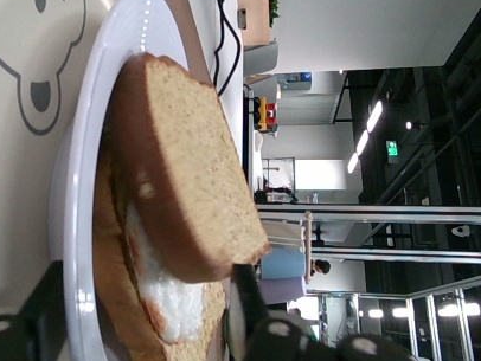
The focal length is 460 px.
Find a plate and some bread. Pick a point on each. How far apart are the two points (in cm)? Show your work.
Plate: at (139, 24), depth ≈ 20.9 cm
Bread: at (173, 148), depth ≈ 18.9 cm
Gap across the image ≈ 5.8 cm
Depth gap = 20.9 - 18.9 = 2.0 cm
Total distance = √(gap across the image² + depth gap²) = √(5.8² + 2.0²) = 6.1 cm
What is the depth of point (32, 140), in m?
0.18
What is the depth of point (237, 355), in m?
0.14
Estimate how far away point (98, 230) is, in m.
0.19
